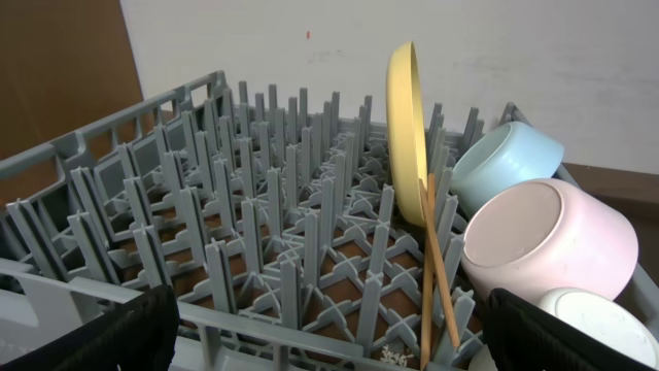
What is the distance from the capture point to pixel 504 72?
51.5 cm

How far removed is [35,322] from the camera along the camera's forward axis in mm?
202

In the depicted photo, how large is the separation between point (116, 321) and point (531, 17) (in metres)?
0.589

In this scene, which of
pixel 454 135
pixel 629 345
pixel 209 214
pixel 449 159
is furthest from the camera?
pixel 454 135

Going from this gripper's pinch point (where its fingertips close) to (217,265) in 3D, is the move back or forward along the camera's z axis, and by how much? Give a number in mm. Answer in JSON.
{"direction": "forward", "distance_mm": 129}

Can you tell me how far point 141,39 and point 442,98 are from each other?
21.95 inches

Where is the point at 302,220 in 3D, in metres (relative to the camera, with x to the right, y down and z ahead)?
(-0.032, 0.036, 0.359)

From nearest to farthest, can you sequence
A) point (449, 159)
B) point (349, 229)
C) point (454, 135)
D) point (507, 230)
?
point (507, 230) → point (349, 229) → point (449, 159) → point (454, 135)

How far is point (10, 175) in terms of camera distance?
281 millimetres

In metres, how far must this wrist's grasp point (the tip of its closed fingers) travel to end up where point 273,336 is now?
0.076

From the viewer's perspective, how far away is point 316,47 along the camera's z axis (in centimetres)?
55.9

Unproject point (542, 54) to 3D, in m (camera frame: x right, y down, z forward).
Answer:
(0.312, -0.197, 0.493)

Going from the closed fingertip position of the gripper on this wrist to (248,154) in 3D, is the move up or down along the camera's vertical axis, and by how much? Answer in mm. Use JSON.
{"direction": "up", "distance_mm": 70}

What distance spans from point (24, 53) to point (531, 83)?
2.418 feet

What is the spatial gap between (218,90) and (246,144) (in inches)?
10.34

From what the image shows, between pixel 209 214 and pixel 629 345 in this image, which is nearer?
pixel 629 345

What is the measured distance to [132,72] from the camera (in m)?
0.639

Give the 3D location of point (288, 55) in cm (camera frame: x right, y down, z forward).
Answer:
(-7.5, -22.6, 57.5)

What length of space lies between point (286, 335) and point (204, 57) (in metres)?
0.586

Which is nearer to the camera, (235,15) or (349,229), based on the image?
(349,229)

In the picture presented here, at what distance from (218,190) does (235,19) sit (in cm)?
37.2

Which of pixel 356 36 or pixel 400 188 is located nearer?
pixel 400 188

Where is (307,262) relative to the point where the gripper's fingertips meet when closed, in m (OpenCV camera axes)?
(-0.020, 0.029, 0.183)

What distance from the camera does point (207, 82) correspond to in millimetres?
546

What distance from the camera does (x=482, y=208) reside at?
288 millimetres

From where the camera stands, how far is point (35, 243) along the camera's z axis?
0.865 ft

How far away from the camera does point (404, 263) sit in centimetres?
33.2
